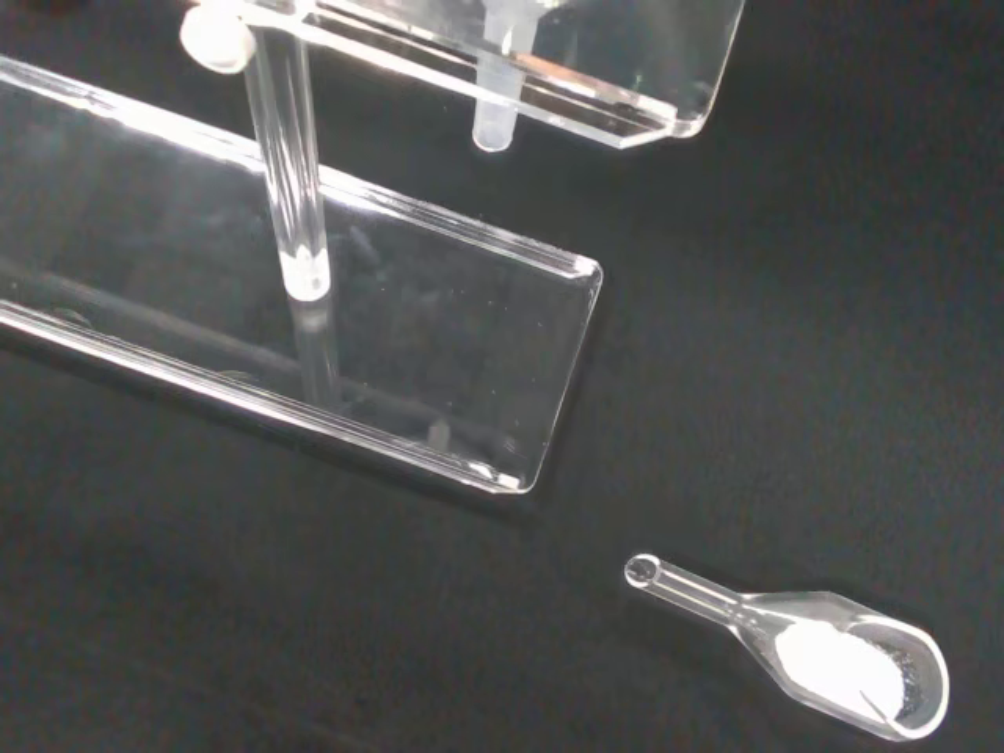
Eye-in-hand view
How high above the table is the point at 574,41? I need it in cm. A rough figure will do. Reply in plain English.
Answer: It's 18 centimeters up.
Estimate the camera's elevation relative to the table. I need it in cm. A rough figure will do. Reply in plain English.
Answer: The camera is at 31 centimeters.
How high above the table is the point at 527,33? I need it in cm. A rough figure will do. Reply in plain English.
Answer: Its height is 18 centimeters.
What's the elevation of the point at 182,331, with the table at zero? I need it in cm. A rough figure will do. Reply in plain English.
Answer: Its height is 0 centimeters.
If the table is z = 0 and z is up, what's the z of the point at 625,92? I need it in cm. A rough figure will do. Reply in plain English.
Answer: It's 18 centimeters up.
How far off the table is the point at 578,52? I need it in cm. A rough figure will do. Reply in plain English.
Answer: It's 18 centimeters up.
